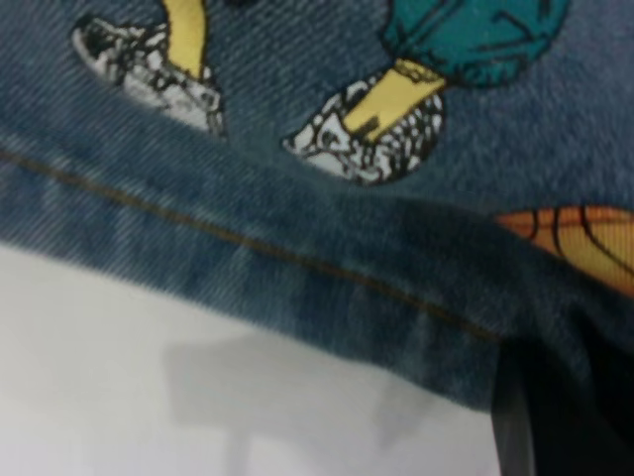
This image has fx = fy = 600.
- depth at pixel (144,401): 0.181 m
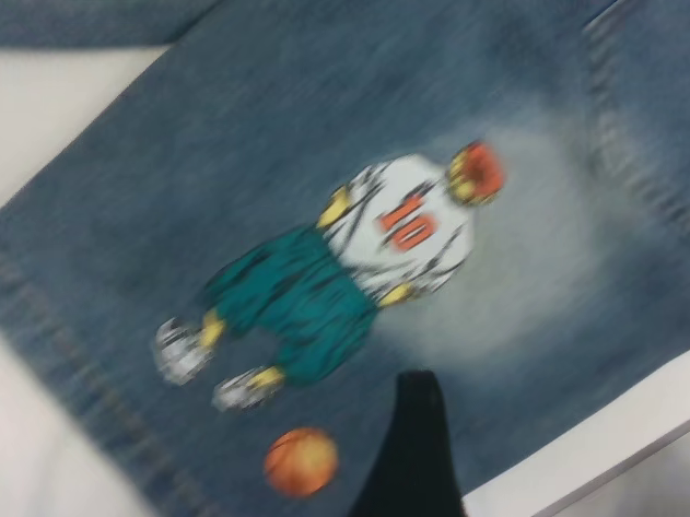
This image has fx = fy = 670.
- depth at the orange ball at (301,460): 0.277 m
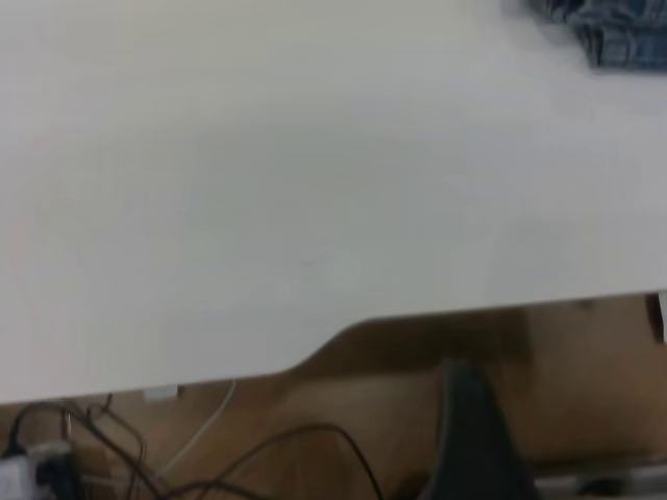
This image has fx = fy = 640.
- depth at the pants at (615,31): 0.399 m
